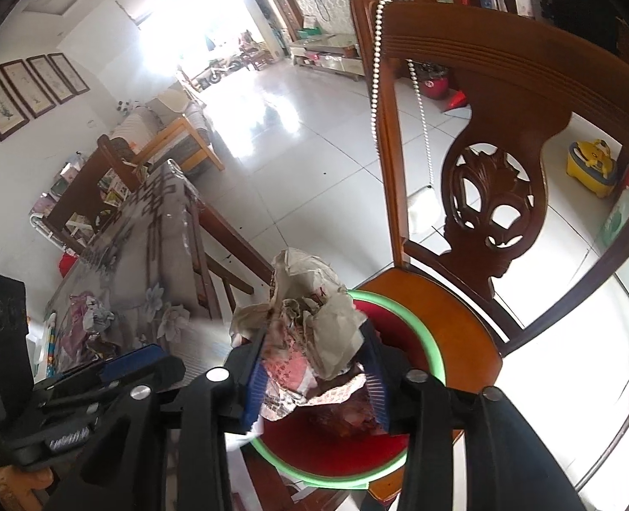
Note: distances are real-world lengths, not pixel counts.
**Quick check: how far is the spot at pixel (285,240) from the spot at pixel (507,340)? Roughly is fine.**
Roughly 110 cm in a straight line.

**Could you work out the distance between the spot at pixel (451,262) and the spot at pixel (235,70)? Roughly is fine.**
Approximately 553 cm.

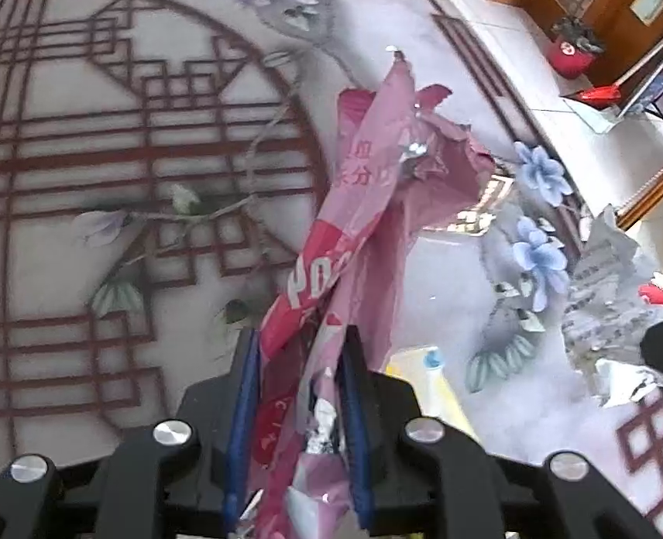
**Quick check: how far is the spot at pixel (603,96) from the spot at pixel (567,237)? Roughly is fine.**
Roughly 193 cm in a straight line.

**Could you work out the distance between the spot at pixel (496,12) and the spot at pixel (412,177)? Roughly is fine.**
Approximately 256 cm.

